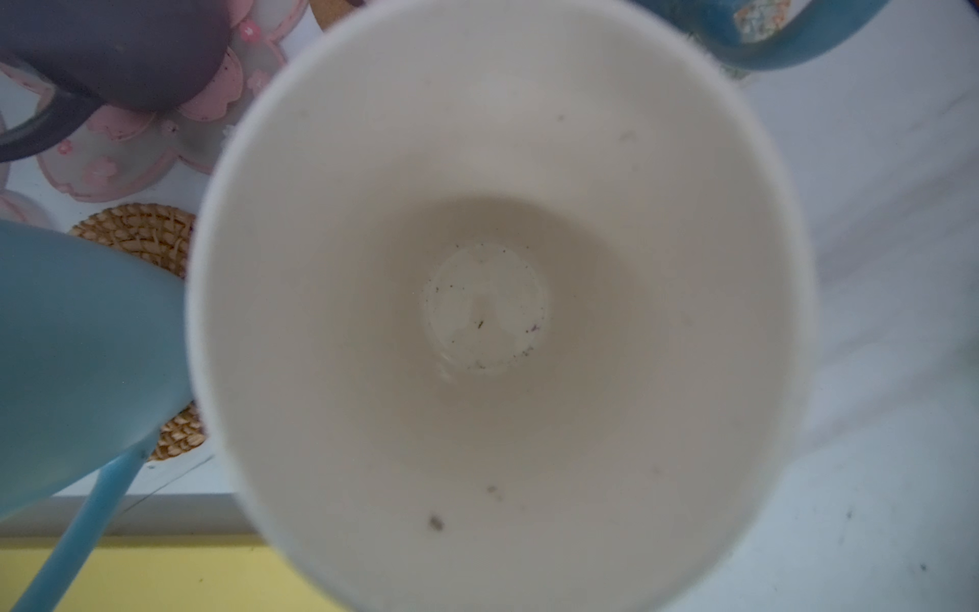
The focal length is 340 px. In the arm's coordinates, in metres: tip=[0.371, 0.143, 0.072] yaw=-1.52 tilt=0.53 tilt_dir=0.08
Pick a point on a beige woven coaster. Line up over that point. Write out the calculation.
Beige woven coaster: pixel (148, 230)
Where the gripper would land: (475, 419)
Offset right in the picture ≈ -0.146 m
Offset up in the picture ≈ 0.080 m
Picture right, in the arm's axes = (cos(yaw), sin(yaw)) = (cos(-1.52), sin(-1.52)) = (0.051, -0.999)
Picture up, in the arm's axes = (-sin(yaw), cos(yaw)) = (0.999, 0.051)
Move = offset right · picture right + offset up · picture up = -0.146 · (0.051, -0.999) + 0.080 · (0.999, 0.051) = (0.072, 0.150) m
Goal = tip + move = (0.371, 0.143) + (0.072, 0.150) = (0.443, 0.293) m
Length of the move = √(0.072² + 0.150²) = 0.166 m
Already lined up (within 0.02 m)? 0.166 ≥ 0.02, so no
